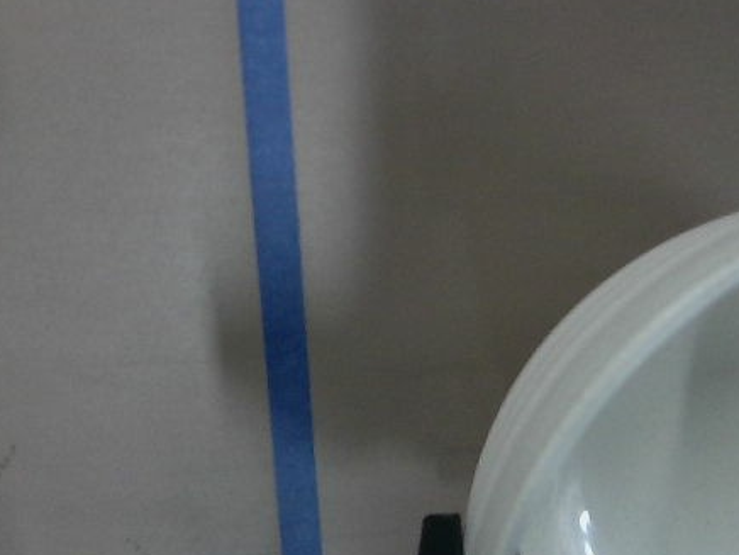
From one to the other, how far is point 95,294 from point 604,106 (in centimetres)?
12.4

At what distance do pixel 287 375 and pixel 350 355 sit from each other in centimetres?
1.6

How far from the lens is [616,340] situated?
0.428 ft

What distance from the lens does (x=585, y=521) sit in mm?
194

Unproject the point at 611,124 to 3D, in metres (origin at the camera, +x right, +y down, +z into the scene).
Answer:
(0.055, -0.035, 0.179)

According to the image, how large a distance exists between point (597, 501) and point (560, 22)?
0.115 meters

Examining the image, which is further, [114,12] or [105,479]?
[105,479]

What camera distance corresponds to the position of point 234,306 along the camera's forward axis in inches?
7.25

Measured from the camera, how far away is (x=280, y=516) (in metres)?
0.196

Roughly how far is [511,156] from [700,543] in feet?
0.359

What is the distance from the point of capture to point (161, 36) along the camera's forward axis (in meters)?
0.171

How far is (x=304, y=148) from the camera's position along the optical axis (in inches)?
6.99

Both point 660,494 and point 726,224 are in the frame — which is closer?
point 726,224

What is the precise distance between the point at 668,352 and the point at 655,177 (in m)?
0.041

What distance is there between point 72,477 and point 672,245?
0.151 m

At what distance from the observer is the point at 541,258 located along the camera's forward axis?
0.604 feet

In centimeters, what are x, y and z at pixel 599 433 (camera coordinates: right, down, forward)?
(5.6, 3.8, 18.9)

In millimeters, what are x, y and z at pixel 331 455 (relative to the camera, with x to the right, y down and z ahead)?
(-9, 44, 193)

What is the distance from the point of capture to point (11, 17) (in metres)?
0.169

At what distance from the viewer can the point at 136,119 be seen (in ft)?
0.574

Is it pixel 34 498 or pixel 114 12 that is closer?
pixel 114 12
